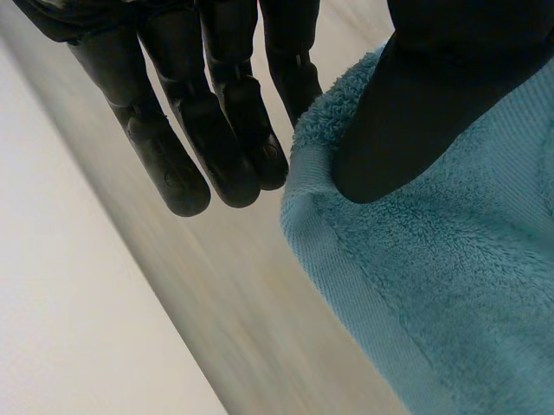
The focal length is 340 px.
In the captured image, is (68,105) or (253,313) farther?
(68,105)

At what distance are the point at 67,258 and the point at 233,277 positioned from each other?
0.29 m

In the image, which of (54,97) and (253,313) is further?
(54,97)

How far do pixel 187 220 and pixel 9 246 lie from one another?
30.9cm

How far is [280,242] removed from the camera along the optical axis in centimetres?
55.7

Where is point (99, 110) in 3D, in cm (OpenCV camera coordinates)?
(-35.2, -19.8, 66.5)

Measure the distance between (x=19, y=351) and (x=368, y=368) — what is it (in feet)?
1.79

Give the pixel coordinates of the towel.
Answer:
[450,285]

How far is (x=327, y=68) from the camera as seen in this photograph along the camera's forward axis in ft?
1.98

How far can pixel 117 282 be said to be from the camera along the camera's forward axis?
574mm

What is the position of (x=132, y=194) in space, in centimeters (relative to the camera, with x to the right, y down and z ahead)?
(-26.3, -2.8, 61.4)

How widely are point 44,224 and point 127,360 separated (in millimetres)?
286

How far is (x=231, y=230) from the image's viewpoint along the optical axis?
0.57m

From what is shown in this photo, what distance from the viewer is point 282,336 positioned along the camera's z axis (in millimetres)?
528

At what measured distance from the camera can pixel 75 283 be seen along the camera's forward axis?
1.882 ft

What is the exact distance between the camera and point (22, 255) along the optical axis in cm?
58.0

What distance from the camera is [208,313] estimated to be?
551mm
